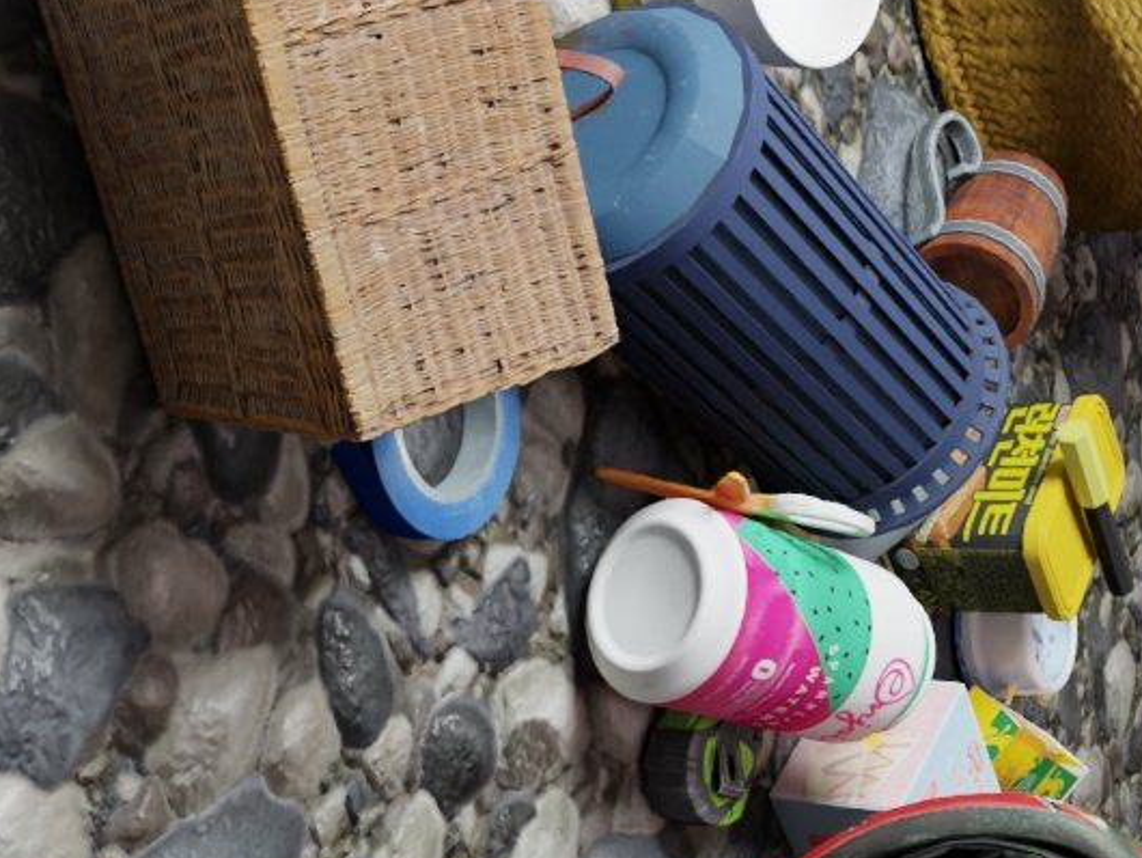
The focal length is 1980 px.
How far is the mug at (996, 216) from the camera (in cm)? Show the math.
Edge pixels: (911, 147), (1049, 290)
Physical span across the view ≈ 11.5 cm
Span in the image = sqrt((1049 - 911)^2 + (290 - 147)^2) = 199 px
Depth = focal length * physical span / span in the image = 1980 * 11.5 / 199 = 114.4 cm
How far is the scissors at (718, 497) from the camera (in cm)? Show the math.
Edge pixels: (601, 467), (875, 532)
Physical span across the view ≈ 12.5 cm
Span in the image = sqrt((875 - 601)^2 + (532 - 467)^2) = 282 px
Depth = focal length * physical span / span in the image = 1980 * 12.5 / 282 = 87.8 cm
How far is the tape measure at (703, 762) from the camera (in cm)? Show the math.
Edge pixels: (639, 757), (756, 785)
Physical span across the view ≈ 5.6 cm
Span in the image = sqrt((756 - 639)^2 + (785 - 757)^2) = 120 px
Depth = focal length * physical span / span in the image = 1980 * 5.6 / 120 = 92.4 cm
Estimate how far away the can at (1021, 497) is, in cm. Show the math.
Edge pixels: (888, 563), (1131, 563)
Physical span across the view ≈ 14.0 cm
Span in the image = 1131 - 888 = 243 px
Depth = focal length * physical span / span in the image = 1980 * 14.0 / 243 = 114.1 cm
